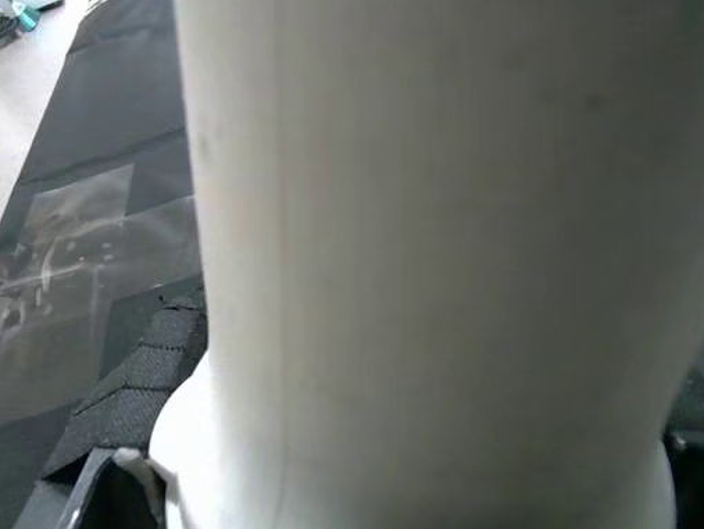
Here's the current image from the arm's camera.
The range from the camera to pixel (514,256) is 0.04 meters.
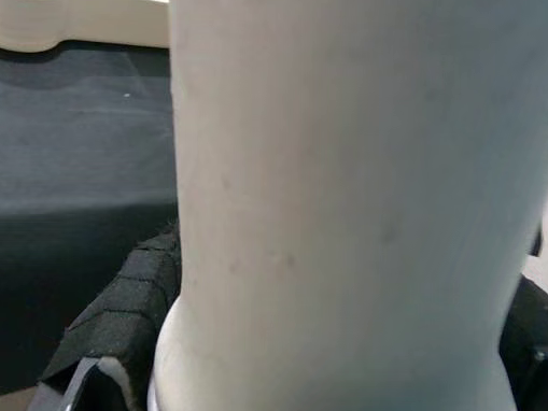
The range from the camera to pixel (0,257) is 0.18 meters.
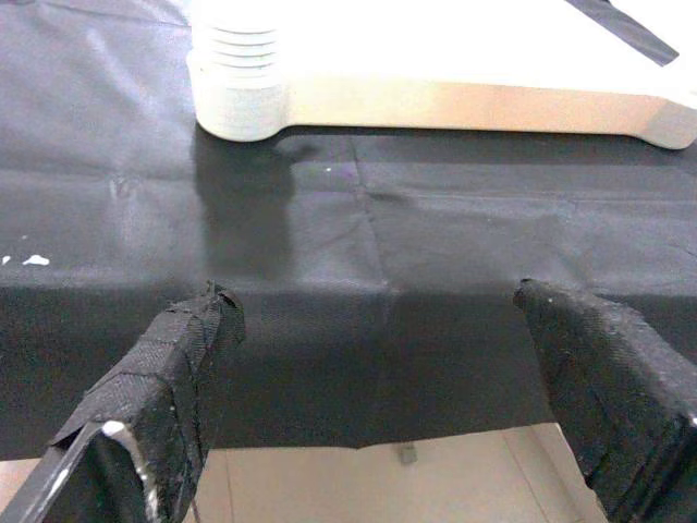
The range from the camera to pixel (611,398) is 0.07 meters.
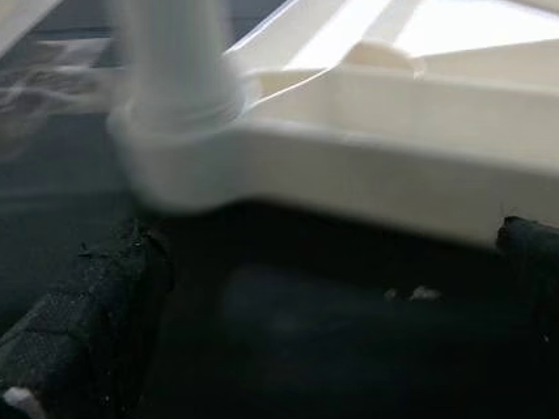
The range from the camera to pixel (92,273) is 0.08 meters.
